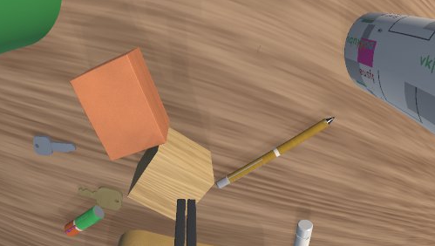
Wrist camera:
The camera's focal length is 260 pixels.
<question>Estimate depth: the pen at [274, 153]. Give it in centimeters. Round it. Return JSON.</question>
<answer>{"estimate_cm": 21}</answer>
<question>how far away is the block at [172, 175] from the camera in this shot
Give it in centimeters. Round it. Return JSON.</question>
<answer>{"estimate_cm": 16}</answer>
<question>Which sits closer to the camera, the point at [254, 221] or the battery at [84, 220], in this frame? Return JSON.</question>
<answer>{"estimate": "battery at [84, 220]"}</answer>
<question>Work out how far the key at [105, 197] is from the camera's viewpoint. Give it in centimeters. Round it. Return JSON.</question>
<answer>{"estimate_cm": 22}</answer>
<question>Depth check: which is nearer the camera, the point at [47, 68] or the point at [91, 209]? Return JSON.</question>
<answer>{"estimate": "point at [47, 68]"}</answer>
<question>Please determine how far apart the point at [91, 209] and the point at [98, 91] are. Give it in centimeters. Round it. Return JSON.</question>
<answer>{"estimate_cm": 13}</answer>
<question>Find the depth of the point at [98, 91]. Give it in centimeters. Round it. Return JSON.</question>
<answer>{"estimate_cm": 14}</answer>
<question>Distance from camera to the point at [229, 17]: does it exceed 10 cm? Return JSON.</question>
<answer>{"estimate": true}</answer>
